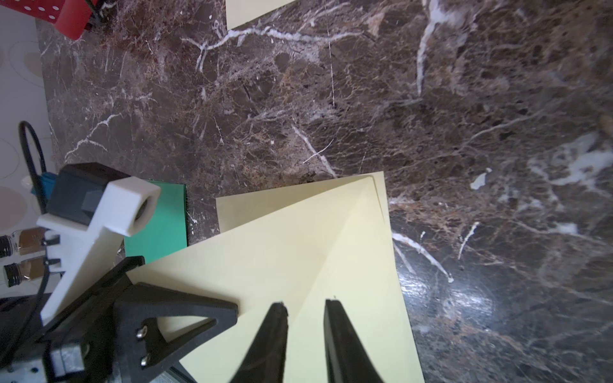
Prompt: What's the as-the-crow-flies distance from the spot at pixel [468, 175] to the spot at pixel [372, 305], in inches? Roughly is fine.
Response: 5in

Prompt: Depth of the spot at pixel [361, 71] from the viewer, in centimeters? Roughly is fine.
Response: 17cm

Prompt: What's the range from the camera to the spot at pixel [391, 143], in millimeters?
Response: 164mm

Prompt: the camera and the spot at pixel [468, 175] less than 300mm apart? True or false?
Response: True

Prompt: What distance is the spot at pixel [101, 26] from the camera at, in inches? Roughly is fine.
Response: 14in

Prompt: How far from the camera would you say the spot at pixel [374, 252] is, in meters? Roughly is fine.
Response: 0.18m

